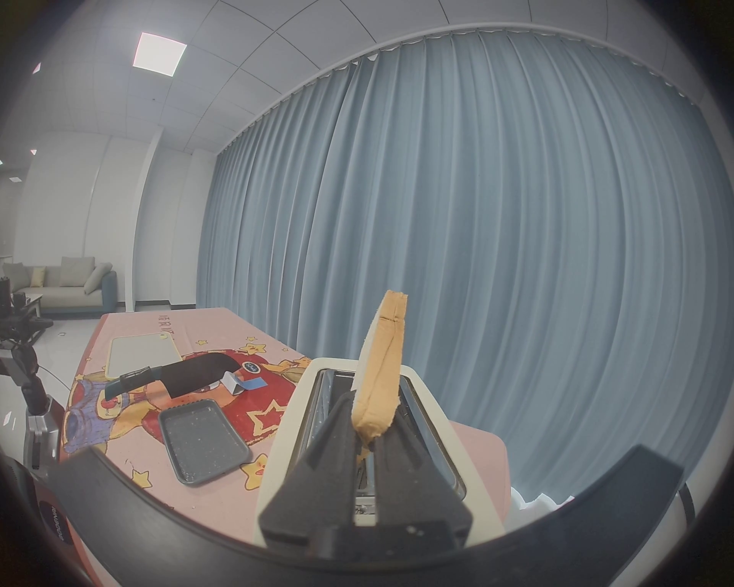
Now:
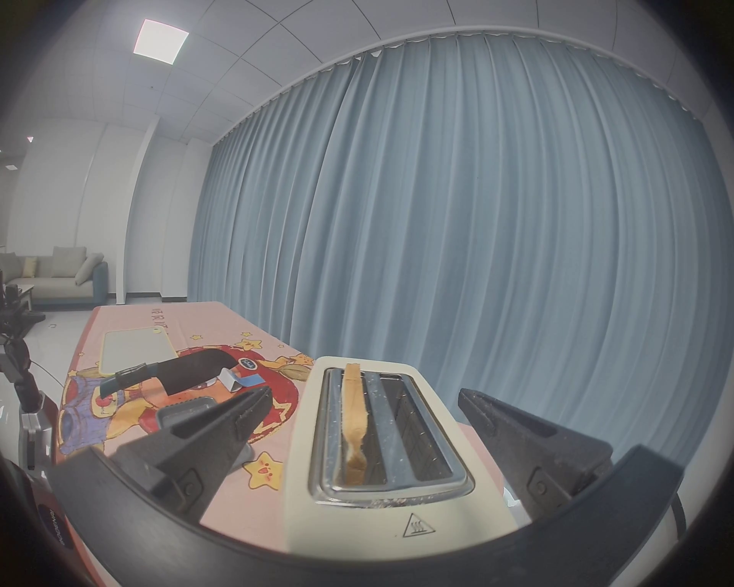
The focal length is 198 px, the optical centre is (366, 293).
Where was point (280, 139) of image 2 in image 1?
[282, 146]
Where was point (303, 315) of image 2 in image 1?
[309, 320]
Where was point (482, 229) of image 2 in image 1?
[485, 228]
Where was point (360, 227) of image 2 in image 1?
[363, 230]
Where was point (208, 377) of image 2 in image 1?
[211, 381]
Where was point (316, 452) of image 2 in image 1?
[298, 451]
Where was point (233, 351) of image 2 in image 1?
[237, 355]
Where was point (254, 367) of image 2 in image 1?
[257, 370]
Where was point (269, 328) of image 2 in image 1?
[276, 333]
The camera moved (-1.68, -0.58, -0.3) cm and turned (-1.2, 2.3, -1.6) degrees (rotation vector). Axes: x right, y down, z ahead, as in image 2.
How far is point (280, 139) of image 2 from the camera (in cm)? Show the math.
Match in image 1: (282, 146)
Lens distortion: too large to triangulate
Depth by eye: about 138.8 cm
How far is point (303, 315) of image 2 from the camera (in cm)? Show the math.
Match in image 1: (309, 320)
Lens distortion: small
Corrected for the turn = (309, 320) rotated by (1.2, -2.3, 1.6) degrees = (300, 314)
Shift in x = 300 - 303 = -3 px, too small to triangulate
Depth by eye: about 121.3 cm
